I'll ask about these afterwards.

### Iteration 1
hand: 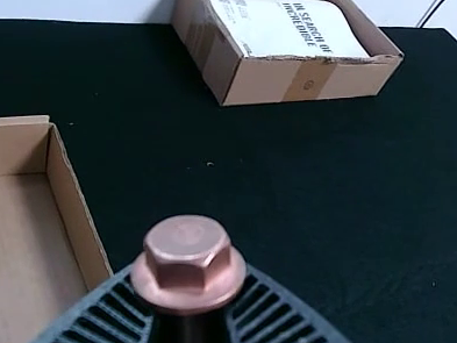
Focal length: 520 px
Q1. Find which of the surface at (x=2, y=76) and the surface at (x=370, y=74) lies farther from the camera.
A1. the surface at (x=370, y=74)

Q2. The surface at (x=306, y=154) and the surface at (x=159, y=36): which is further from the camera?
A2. the surface at (x=159, y=36)

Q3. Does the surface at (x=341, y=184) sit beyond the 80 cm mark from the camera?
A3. no


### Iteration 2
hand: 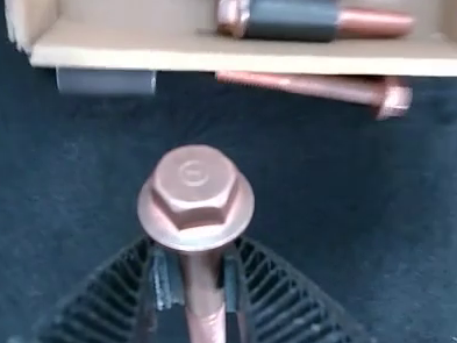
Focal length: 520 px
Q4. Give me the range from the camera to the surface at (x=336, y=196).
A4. 22.4 cm

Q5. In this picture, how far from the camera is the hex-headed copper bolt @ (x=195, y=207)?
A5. 10.2 cm

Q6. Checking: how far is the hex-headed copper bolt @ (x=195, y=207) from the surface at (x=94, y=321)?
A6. 2.8 cm

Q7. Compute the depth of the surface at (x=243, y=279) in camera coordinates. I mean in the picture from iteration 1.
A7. 11.1 cm

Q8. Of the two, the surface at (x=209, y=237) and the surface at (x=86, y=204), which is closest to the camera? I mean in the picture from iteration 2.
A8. the surface at (x=209, y=237)


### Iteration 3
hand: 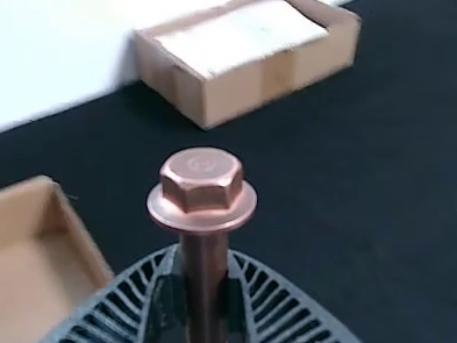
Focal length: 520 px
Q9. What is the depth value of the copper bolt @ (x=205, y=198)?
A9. 10.4 cm

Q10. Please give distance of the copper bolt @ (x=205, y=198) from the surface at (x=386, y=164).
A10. 41.7 cm

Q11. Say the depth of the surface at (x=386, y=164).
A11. 49.1 cm


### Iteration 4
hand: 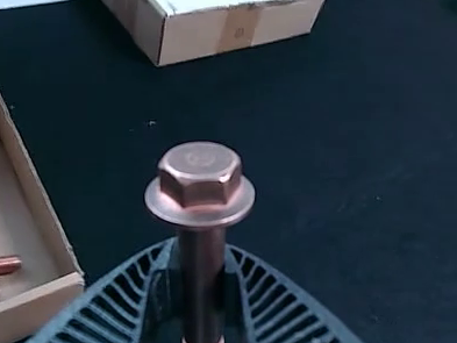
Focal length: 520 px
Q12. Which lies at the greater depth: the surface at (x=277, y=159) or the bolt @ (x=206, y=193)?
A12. the surface at (x=277, y=159)

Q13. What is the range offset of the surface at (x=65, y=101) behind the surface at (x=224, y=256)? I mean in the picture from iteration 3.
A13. 49.5 cm

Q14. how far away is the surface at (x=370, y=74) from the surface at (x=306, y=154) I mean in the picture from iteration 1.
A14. 16.3 cm

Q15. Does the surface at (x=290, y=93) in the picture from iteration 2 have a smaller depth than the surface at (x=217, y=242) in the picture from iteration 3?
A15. no

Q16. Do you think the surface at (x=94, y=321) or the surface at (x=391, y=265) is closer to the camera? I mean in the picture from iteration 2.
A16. the surface at (x=94, y=321)

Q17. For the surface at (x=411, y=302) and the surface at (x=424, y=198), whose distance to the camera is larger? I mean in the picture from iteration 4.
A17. the surface at (x=424, y=198)

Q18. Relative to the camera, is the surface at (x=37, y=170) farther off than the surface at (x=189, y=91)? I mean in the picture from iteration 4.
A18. no

